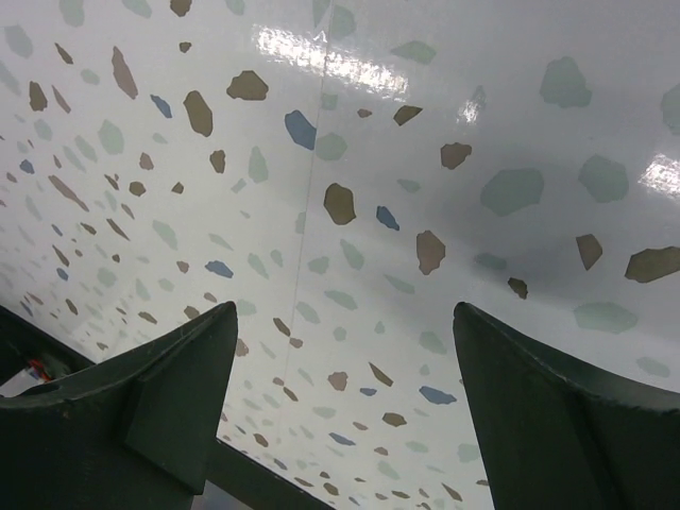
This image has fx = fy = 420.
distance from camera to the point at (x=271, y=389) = 29 centimetres
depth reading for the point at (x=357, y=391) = 24 centimetres
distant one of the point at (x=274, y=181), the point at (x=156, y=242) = the point at (x=156, y=242)
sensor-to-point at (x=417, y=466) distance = 26 centimetres
